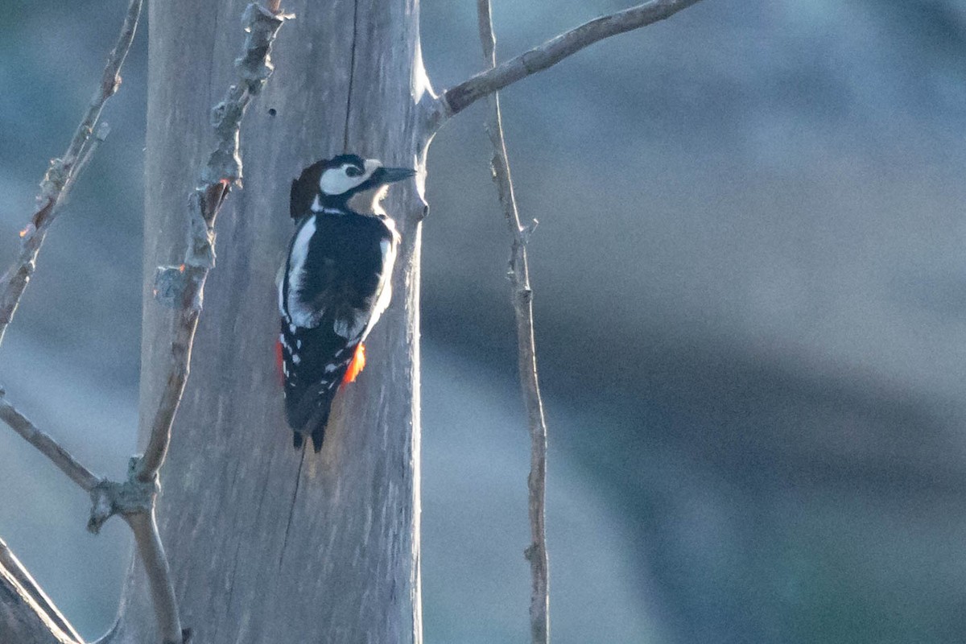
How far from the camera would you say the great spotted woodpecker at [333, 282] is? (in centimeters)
Roughly 120.9 cm from the viewpoint.
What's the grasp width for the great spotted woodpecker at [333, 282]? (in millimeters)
Around 81 mm across.
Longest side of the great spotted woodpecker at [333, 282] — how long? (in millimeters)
It comes to about 220 mm.
